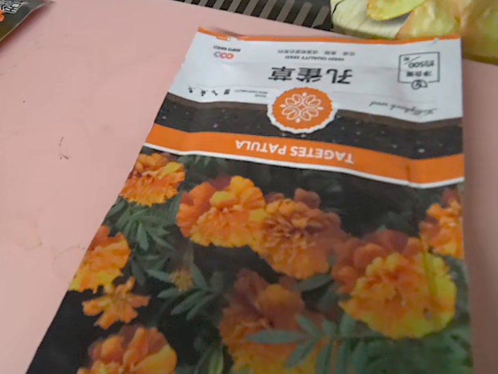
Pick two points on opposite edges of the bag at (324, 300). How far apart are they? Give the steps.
Physical span: about 11.2 cm
Opposite edges: (65, 295), (466, 303)
Span in the image = sqrt((466 - 65)^2 + (303 - 295)^2) = 401 px
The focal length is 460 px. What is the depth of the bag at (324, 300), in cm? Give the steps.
Distance = focal length * physical span / span in the image = 460 * 11.2 / 401 = 12.8 cm
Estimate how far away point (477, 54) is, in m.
0.205
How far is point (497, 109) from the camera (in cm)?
16.6
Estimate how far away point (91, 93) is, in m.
0.211
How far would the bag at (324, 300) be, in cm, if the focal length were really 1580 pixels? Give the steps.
Distance = focal length * physical span / span in the image = 1580 * 11.2 / 401 = 44.1 cm
